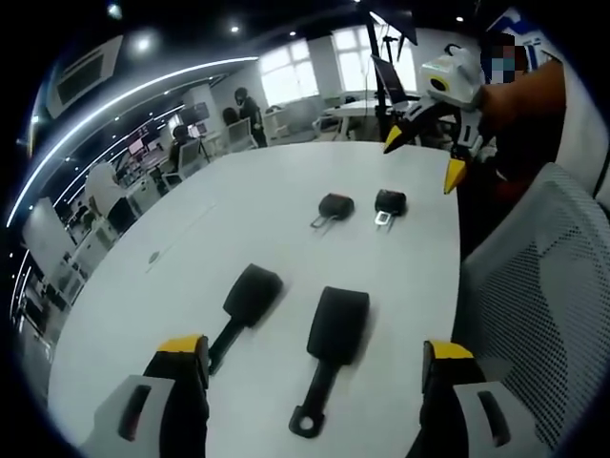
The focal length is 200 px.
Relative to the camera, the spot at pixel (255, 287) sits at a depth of 0.229 meters.
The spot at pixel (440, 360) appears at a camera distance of 0.069 meters.
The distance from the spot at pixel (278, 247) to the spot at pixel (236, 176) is 0.444 meters.
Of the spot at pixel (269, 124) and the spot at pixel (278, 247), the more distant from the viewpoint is the spot at pixel (269, 124).
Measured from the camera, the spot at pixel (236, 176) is 0.628 meters away.
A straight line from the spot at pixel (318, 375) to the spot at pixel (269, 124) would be 4.014 meters long.
